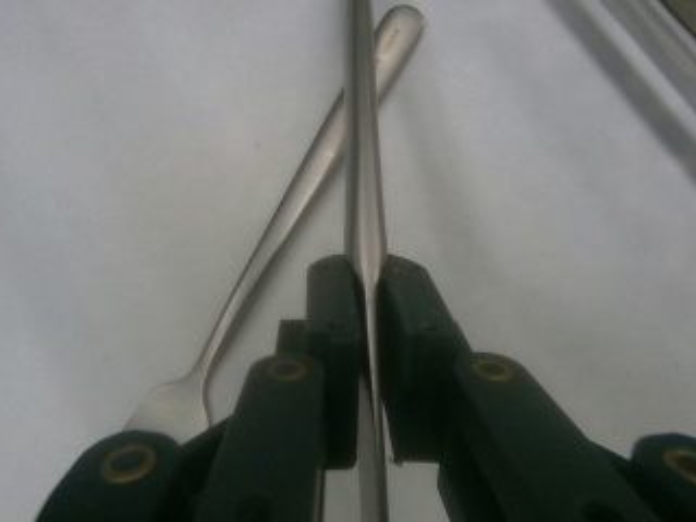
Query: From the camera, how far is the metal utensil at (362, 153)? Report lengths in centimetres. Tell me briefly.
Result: The camera is 13.7 centimeters from the metal utensil at (362, 153).
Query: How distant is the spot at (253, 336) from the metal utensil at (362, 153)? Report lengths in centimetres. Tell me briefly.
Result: About 6.2 centimeters, straight-line.
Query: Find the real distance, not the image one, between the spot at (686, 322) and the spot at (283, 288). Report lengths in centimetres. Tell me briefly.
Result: Close to 11.0 centimeters.
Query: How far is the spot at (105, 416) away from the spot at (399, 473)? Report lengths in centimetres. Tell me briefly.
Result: Estimated: 9.0 centimeters.
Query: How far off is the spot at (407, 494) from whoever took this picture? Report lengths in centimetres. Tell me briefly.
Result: It's roughly 12.7 centimeters from the lens.
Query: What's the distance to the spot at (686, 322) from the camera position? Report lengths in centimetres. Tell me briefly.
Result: Looks like 13.0 centimeters.
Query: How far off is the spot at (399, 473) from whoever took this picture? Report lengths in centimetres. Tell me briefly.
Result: That's 12.9 centimeters.
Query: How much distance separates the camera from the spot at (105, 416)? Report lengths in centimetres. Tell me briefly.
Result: Roughly 14.1 centimeters from the viewpoint.
